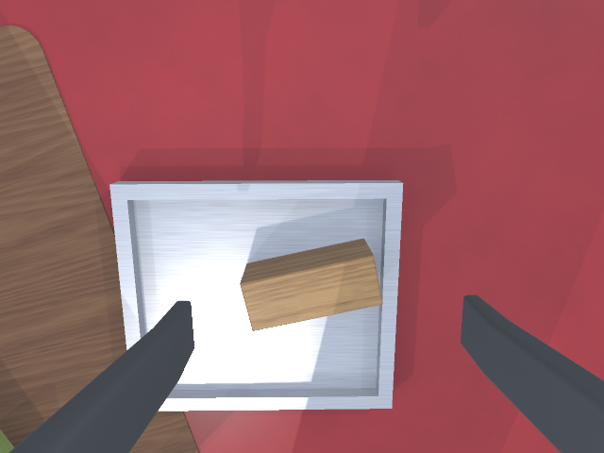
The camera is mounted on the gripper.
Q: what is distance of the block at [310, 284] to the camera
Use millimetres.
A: Roughly 203 millimetres.
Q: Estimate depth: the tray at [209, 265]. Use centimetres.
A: Looks like 23.3 centimetres.
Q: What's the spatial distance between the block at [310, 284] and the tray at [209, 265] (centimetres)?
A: Approximately 6.1 centimetres.
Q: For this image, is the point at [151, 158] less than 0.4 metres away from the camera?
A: yes
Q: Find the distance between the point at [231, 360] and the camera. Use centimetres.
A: 24.5 centimetres.
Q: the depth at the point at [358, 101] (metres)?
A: About 0.218 metres from the camera.
